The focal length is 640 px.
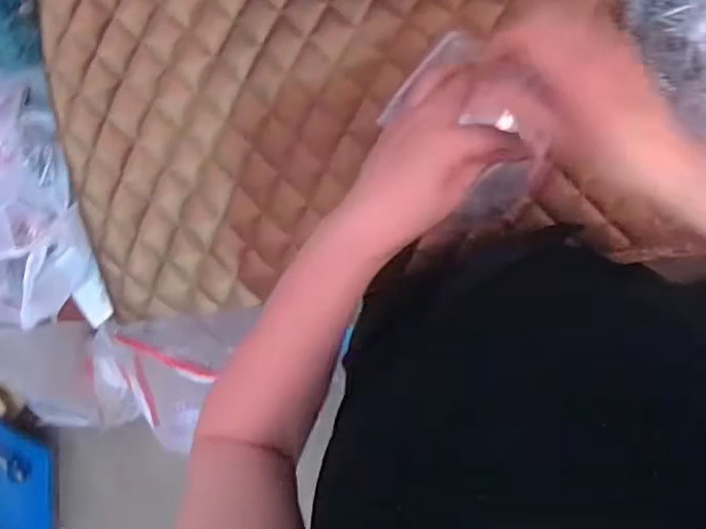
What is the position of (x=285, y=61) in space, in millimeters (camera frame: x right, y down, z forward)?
(-76, -203, 629)

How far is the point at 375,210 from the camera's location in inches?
16.01

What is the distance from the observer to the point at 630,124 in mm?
316

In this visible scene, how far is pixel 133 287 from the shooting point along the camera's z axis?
2.320 ft

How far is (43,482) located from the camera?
5.408 feet

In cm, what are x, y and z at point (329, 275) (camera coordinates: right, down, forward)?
(-1.5, 0.7, 40.7)

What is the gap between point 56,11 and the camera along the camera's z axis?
556 millimetres

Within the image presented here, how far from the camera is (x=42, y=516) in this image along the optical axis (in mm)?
1689

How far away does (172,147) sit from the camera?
657mm

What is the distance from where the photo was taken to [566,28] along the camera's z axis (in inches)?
12.38

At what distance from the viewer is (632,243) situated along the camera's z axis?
617 millimetres
